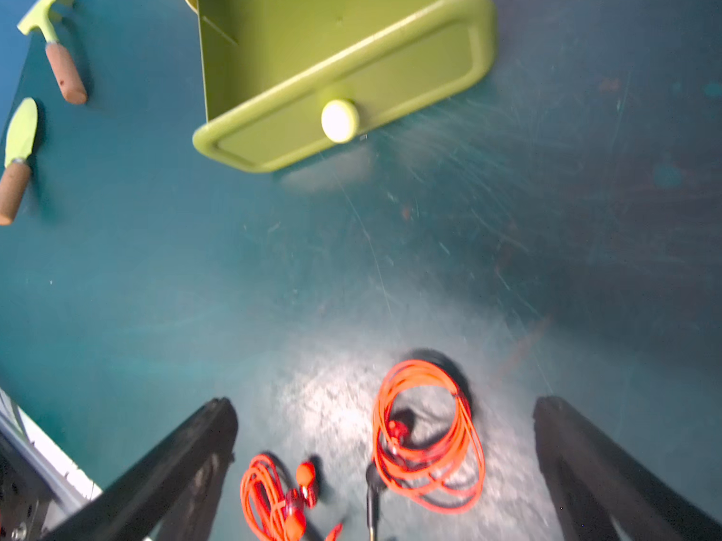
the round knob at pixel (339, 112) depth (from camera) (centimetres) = 19.7
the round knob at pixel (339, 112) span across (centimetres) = 2.4
